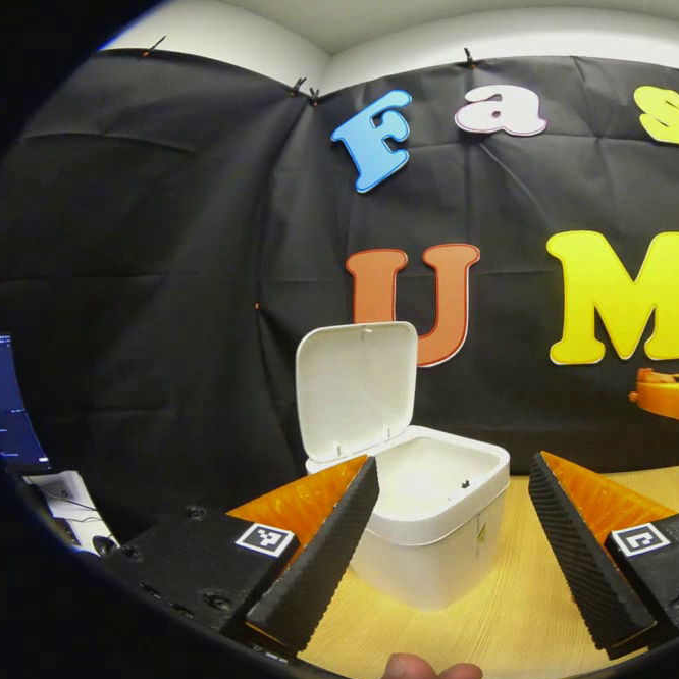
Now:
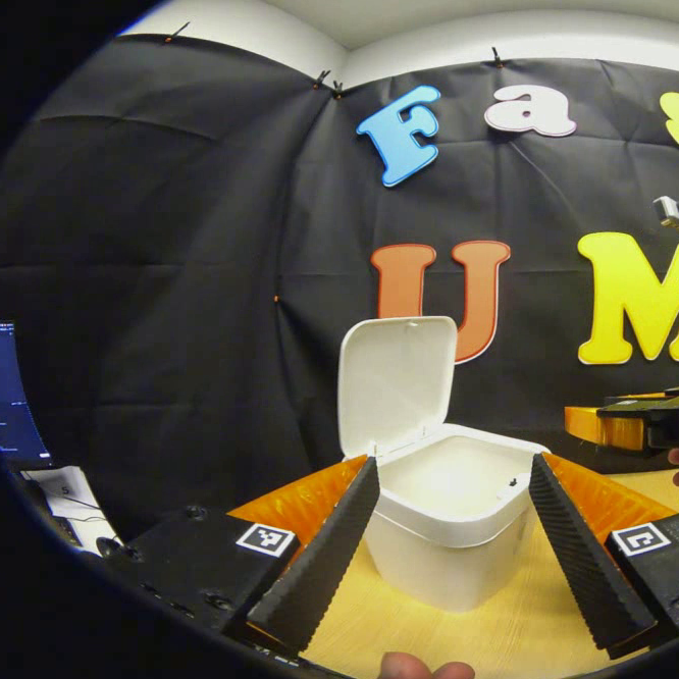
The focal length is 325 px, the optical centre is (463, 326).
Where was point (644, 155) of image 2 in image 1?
[617, 151]
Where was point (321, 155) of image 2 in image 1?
[297, 163]
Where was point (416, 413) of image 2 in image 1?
[382, 416]
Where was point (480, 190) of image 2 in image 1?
[450, 192]
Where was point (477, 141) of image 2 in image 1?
[448, 143]
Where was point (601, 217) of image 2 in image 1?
[570, 216]
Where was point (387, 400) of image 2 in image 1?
[349, 403]
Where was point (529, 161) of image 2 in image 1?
[498, 162]
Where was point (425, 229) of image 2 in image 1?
[397, 234]
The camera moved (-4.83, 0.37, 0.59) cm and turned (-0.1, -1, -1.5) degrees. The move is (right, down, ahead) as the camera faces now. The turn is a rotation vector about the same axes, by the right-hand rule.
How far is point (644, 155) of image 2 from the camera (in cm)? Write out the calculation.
Same point in image 1: (617, 151)
Lens distortion: too large to triangulate
Estimated depth ≈ 58.8 cm
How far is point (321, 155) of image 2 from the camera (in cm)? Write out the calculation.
Same point in image 1: (297, 163)
Lens distortion: too large to triangulate
Estimated depth ≈ 73.7 cm
